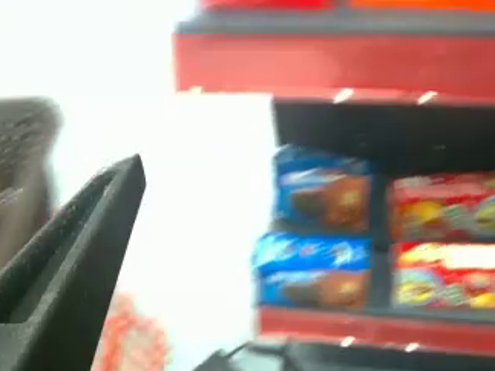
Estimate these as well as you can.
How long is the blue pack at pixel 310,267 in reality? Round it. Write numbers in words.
Twelve centimetres

